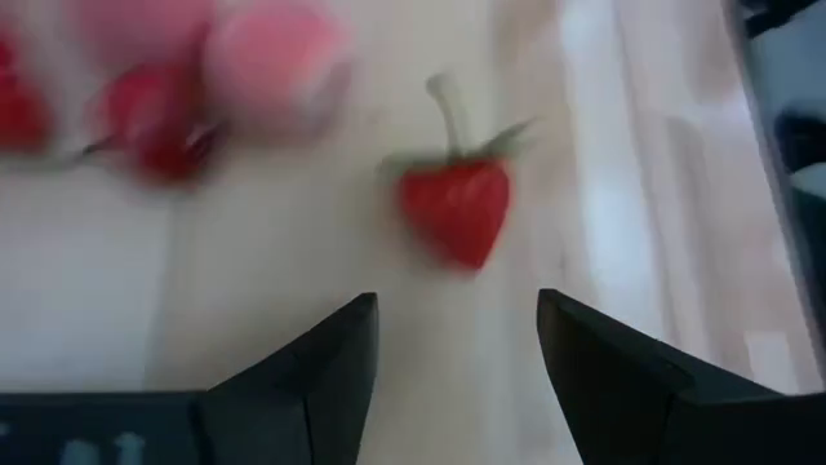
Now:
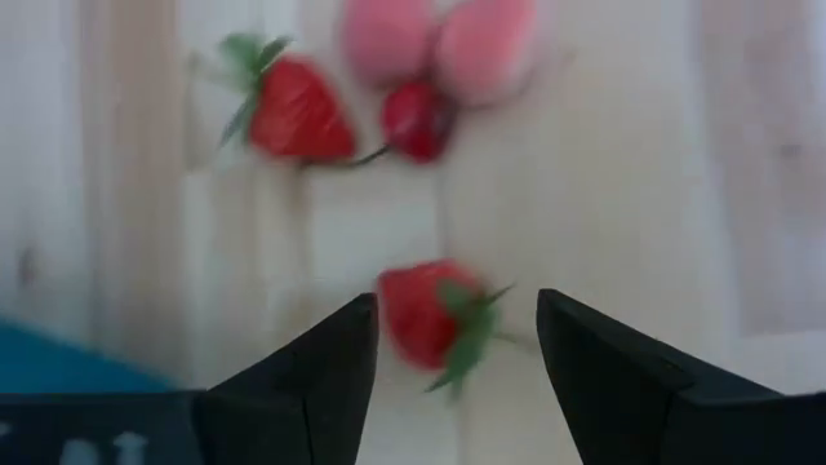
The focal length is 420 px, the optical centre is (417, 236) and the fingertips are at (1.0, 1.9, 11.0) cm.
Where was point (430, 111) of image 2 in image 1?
[183, 118]
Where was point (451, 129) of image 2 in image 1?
[212, 152]
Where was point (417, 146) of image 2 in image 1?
[150, 157]
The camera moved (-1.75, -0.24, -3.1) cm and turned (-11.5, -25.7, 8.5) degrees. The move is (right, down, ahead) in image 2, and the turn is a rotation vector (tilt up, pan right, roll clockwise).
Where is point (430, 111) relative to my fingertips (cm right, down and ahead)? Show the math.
In image 1: (183, 118)
Lens distortion: small
Corrected for the turn = (183, 118) rotated by (11.5, 25.7, -8.5) degrees = (365, 65)
Parallax in x = 365 − 430 = -65 px
Pixels from centre = 365 − 417 = -52 px
Depth = (focal length × move right − pixels from centre × move ahead) / parallax = (420 × (-1.75) − (-52) × (-3.1)) / (-65) = (-735 − 161.2) / (-65) = -896.2 / (-65) = 13.8 cm
Right of the camera = (x − centre x) × depth / focal length = (430 − 417) × 13.8 / 420 = 0.4 cm
Down from the camera = (y − centre y) × depth / focal length = (111 − 236) × 13.8 / 420 = -4.1 cm
Offset = (right, down, depth) − fingertips = (0.4, -4.1, 13.8) − (1.0, 1.9, 11.0) = (-0.6, -6.0, 2.8) cm
Would the fingertips close on that exact spot? no
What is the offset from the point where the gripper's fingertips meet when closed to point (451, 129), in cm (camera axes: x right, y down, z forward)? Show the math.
In image 1: (212, 152)
Lens distortion: small
Corrected for the turn = (212, 152) rotated by (11.5, 25.7, -8.5) degrees = (394, 90)
Parallax in x = 394 − 451 = -57 px
Pixels from centre = 394 − 417 = -23 px
Depth = (focal length × move right − pixels from centre × move ahead) / parallax = (420 × (-1.75) − (-23) × (-3.1)) / (-57) = (-735 − 71.3) / (-57) = -806.3 / (-57) = 14.1 cm
Right of the camera = (x − centre x) × depth / focal length = (451 − 417) × 14.1 / 420 = 1.1 cm
Down from the camera = (y − centre y) × depth / focal length = (129 − 236) × 14.1 / 420 = -3.6 cm
Offset = (right, down, depth) − fingertips = (1.1, -3.6, 14.1) − (1.0, 1.9, 11.0) = (0.1, -5.5, 3.1) cm
Would the fingertips close on that exact spot? no
